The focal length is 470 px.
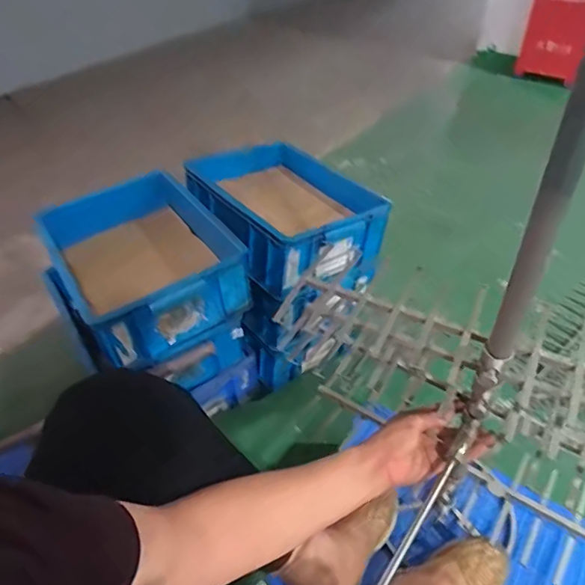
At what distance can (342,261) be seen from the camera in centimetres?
106.0

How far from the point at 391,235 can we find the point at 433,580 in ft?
5.252

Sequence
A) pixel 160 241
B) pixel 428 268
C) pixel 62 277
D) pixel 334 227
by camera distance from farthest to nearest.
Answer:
pixel 428 268, pixel 160 241, pixel 62 277, pixel 334 227

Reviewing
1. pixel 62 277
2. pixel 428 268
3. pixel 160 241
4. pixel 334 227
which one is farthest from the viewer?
pixel 428 268

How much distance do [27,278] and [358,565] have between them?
1565 mm

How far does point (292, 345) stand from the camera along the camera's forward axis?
1115mm

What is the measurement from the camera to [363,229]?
1027mm

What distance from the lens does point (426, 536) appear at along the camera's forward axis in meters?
0.801

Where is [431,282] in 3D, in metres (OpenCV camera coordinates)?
(0.604, -0.044, 2.047)

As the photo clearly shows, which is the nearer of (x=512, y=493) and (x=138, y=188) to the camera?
(x=512, y=493)

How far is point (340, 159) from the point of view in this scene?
2.165 m

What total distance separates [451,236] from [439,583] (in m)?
1.590

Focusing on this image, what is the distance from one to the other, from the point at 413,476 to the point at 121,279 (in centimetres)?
116.9

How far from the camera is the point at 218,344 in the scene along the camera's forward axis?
1.011 metres

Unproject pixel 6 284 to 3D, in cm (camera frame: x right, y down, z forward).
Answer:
(-103.5, -2.8, 170.0)

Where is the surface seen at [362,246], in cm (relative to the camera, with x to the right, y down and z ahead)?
(15.9, -10.5, 106.8)

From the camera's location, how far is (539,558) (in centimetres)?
72.8

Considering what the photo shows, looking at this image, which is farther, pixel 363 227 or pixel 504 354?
pixel 363 227

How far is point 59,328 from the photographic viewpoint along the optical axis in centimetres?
123.7

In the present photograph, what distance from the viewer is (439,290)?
6.708 ft

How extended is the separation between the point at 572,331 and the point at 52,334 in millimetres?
1443

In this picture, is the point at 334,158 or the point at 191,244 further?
the point at 334,158

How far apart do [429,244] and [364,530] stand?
4.947ft
